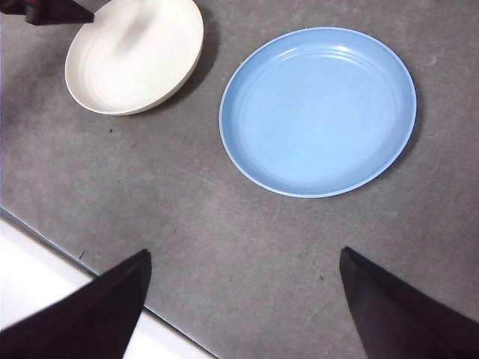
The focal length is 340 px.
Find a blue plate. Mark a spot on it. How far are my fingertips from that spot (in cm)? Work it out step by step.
Where the fingertips would meet: pixel (248, 259), depth: about 12.3 cm
Blue plate: pixel (318, 108), depth: about 37.1 cm
Forward = object depth - fingertip depth = 37.1 - 12.3 = 24.8 cm
Right of the fingertips: about 7.9 cm
Down from the fingertips: about -10.7 cm
Straight-line distance = sqrt(forward^2 + right^2 + down^2) = sqrt(24.8^2 + 7.9^2 + (-10.7)^2) = 28.1 cm
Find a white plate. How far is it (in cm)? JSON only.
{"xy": [130, 59], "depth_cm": 46.5}
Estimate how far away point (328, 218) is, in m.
0.334
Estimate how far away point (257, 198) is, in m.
0.358
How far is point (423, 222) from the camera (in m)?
0.311
